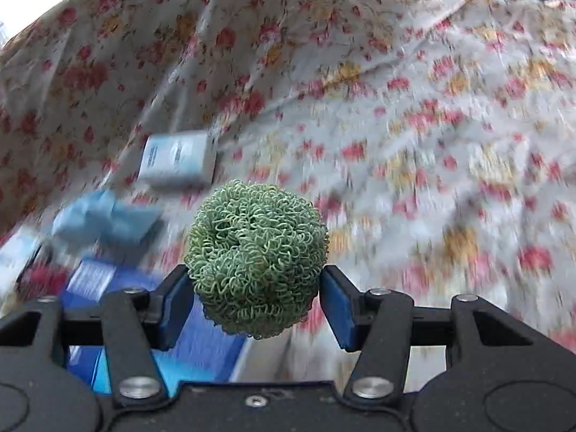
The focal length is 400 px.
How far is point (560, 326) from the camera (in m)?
0.193
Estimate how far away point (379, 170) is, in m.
0.337
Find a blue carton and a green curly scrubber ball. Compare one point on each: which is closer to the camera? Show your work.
Blue carton: at (205, 353), depth ≈ 20.1 cm
Green curly scrubber ball: at (258, 242), depth ≈ 11.5 cm
Compare the depths: 11.5 < 20.1
Closer to the camera: green curly scrubber ball
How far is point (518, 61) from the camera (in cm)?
32.9
